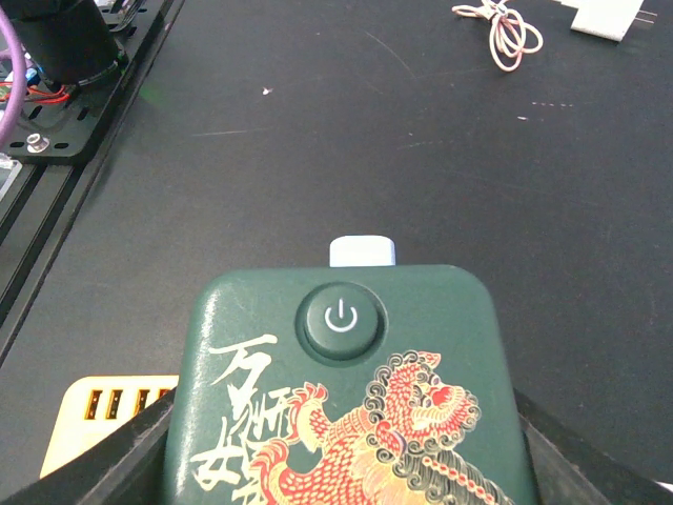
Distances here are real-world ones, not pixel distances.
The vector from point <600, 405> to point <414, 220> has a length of 5.5 inches.
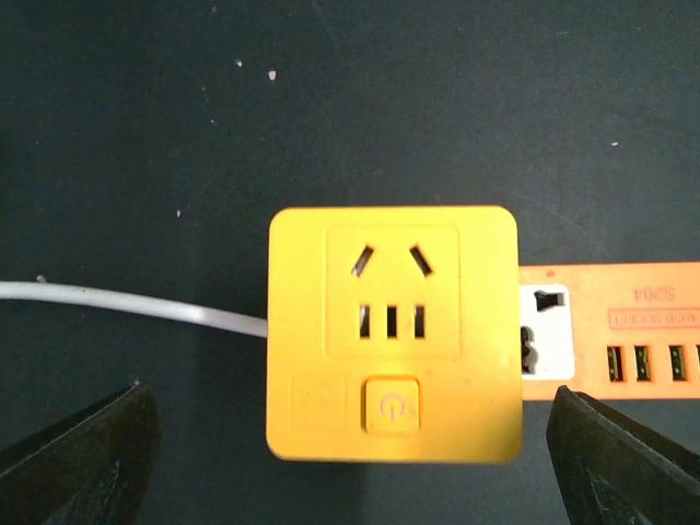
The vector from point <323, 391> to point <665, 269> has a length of 5.5 inches.
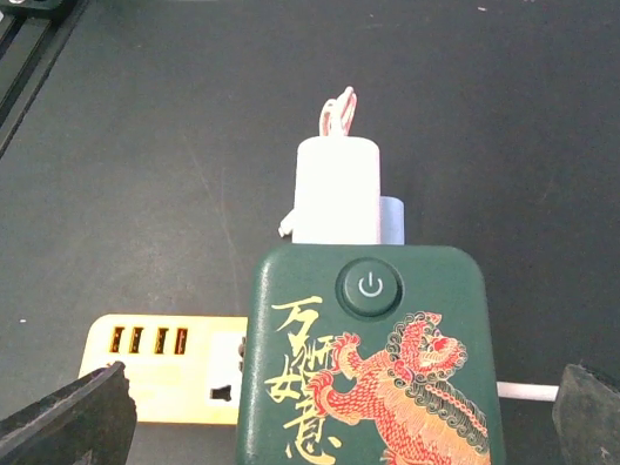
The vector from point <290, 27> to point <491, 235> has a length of 8.5 inches.
